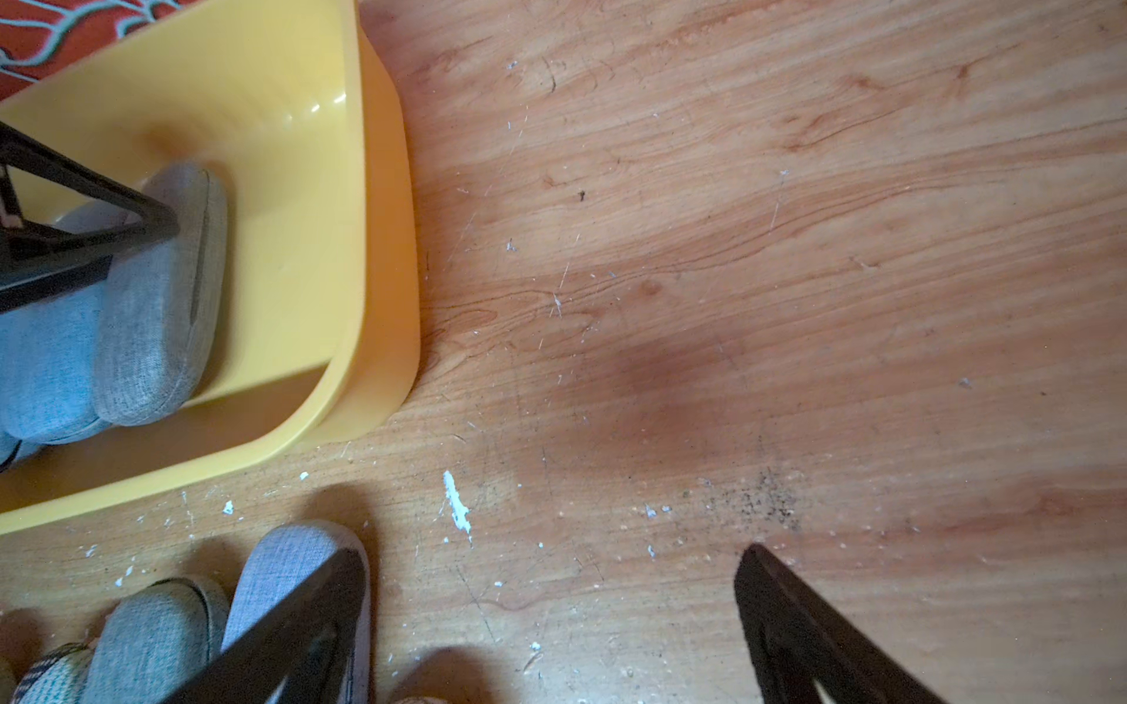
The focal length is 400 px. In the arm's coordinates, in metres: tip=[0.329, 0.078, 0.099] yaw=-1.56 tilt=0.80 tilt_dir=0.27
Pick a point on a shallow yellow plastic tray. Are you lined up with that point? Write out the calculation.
Shallow yellow plastic tray: at (252, 86)
Going straight down, the gripper lands at: (604, 529)
Error right in the image ≈ -0.217 m
Error up in the image ≈ 0.246 m
Image right, in the arm's axes = (cos(yaw), sin(yaw)) = (cos(-1.56), sin(-1.56)) = (0.011, -1.000)
Image up, in the arm's axes = (-sin(yaw), cos(yaw)) = (1.000, 0.011)
Move = error right * image right + error up * image up = -0.217 * (0.011, -1.000) + 0.246 * (1.000, 0.011) = (0.244, 0.220) m
Goal = tip + move = (0.329, 0.078) + (0.244, 0.220) = (0.573, 0.298) m
Length of the move = sqrt(0.244^2 + 0.220^2) = 0.329 m
Lined up (within 0.02 m)? 0.329 >= 0.02, so no
